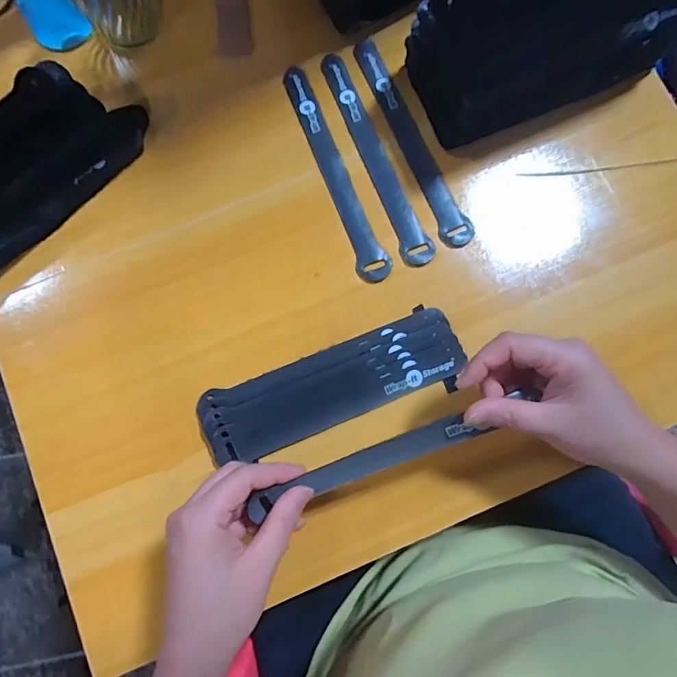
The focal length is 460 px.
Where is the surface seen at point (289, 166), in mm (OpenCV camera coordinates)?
(-43, -149, 401)

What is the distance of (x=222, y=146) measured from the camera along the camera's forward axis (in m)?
0.408

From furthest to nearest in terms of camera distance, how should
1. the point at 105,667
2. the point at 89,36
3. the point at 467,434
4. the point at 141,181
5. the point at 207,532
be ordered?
the point at 89,36 > the point at 141,181 > the point at 105,667 > the point at 467,434 > the point at 207,532

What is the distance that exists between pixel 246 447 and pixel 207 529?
0.093 metres

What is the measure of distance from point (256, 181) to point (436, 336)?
20.3 cm

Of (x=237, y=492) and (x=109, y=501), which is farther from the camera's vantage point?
(x=109, y=501)

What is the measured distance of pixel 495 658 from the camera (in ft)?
0.661

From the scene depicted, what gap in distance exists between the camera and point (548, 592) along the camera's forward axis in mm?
289

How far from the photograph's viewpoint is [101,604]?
1.132 feet

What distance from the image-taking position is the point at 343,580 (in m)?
0.395

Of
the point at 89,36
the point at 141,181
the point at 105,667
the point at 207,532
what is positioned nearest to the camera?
the point at 207,532

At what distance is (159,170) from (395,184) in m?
0.205

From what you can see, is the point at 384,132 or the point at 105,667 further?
the point at 384,132

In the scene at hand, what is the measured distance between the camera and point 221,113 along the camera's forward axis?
41.7 cm

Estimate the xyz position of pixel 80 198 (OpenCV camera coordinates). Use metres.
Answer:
(-0.219, -0.119, 0.391)

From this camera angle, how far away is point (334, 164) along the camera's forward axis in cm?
39.7

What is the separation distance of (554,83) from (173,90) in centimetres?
35.8

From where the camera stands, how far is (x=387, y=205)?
0.388 metres

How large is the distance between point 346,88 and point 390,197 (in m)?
0.114

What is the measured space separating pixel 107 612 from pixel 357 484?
0.209 m

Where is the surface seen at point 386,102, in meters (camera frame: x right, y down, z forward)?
(0.043, -0.210, 0.411)

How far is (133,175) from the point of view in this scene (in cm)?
39.8
